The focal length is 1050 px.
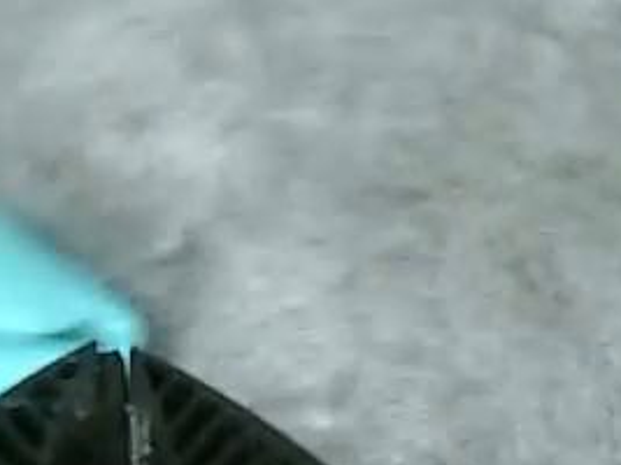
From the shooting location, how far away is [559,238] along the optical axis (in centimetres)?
16.6

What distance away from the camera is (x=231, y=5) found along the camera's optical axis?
14.9cm

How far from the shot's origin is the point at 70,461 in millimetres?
109

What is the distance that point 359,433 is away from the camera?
0.575 feet

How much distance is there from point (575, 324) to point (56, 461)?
0.094 meters

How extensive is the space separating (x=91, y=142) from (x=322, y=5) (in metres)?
0.039

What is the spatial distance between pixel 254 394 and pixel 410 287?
0.100 ft

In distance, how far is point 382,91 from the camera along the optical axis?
0.510ft

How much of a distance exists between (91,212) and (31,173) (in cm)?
1.1

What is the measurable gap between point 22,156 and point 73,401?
0.175 feet

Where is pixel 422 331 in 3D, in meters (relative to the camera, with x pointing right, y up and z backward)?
(0.017, -0.016, -0.170)

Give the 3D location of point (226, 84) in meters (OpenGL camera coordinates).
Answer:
(-0.012, 0.021, -0.153)

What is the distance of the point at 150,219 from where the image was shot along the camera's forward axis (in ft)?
0.524

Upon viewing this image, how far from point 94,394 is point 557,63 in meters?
0.083

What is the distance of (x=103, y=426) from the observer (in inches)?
4.57

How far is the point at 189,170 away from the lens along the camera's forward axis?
0.158m

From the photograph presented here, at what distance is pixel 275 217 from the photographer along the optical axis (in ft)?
0.529

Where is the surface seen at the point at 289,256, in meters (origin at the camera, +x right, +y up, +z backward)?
(-0.003, -0.004, -0.164)
